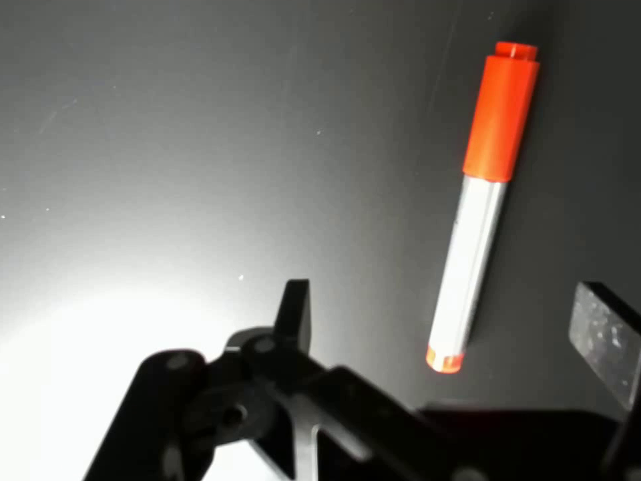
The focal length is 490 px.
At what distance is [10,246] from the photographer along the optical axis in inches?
9.43

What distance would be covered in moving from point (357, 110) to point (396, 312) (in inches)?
3.71

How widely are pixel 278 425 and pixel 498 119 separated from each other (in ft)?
0.42

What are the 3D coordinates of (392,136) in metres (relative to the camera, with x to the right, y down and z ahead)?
(0.030, -0.042, 0.199)

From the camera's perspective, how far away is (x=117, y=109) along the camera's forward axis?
0.685ft

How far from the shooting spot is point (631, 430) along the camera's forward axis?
2.99 inches

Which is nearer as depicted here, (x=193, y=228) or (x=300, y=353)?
(x=300, y=353)

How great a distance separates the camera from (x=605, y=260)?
20.7cm

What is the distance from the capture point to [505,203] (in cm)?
20.3

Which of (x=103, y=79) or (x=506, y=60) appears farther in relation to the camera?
(x=103, y=79)

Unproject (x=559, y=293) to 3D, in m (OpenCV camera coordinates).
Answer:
(0.109, 0.024, 0.215)

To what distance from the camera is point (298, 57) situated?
192 millimetres

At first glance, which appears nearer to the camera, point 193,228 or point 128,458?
point 128,458

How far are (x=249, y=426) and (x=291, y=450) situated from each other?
1.8 cm

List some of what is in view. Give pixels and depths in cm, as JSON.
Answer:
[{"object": "marker", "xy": [482, 206], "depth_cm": 18.9}]

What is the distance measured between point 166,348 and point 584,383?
20.7 cm

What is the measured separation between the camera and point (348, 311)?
0.23 metres

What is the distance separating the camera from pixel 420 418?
0.09m
